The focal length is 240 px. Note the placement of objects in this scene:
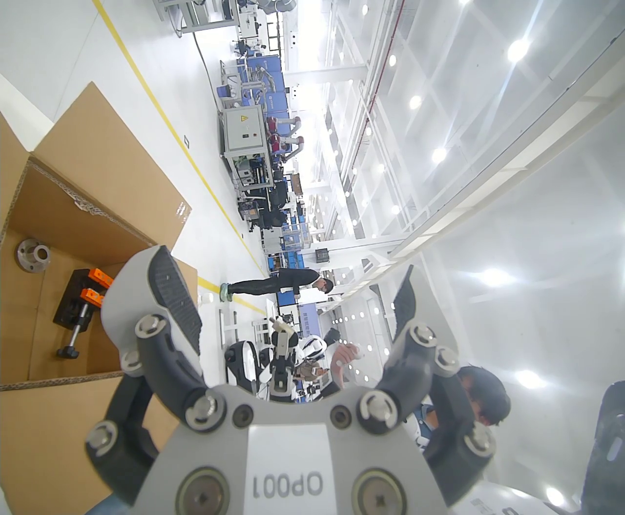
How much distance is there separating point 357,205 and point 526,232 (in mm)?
4870

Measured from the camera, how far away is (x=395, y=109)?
5.140 m

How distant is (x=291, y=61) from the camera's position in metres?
5.974

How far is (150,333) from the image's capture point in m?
0.079

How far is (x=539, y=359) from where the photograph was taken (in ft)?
8.807

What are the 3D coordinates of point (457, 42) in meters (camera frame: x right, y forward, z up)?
(2.550, 3.387, 3.404)

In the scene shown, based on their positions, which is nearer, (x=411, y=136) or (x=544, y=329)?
(x=544, y=329)

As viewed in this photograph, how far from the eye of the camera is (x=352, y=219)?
7.284 m

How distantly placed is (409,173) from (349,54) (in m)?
3.777

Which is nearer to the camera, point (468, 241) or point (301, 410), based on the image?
point (301, 410)

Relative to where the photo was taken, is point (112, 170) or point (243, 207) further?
point (243, 207)

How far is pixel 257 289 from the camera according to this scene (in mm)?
2682

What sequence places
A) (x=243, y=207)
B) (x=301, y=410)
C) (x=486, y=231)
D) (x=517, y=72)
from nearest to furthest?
(x=301, y=410) < (x=517, y=72) < (x=486, y=231) < (x=243, y=207)

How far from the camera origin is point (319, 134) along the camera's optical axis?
280.69 inches

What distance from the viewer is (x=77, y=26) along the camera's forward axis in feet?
3.160

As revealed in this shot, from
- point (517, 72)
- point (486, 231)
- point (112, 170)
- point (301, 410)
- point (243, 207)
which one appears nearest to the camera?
point (301, 410)

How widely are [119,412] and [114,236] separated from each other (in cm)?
39.7

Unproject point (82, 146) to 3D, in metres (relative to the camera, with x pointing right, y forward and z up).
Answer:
(-0.269, 0.271, 0.137)

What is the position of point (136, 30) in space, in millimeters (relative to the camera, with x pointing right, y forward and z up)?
(-1154, 1498, 1615)

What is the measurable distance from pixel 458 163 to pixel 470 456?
4.603 m

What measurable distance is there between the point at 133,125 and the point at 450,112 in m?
4.518

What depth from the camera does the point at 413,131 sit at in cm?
481.0
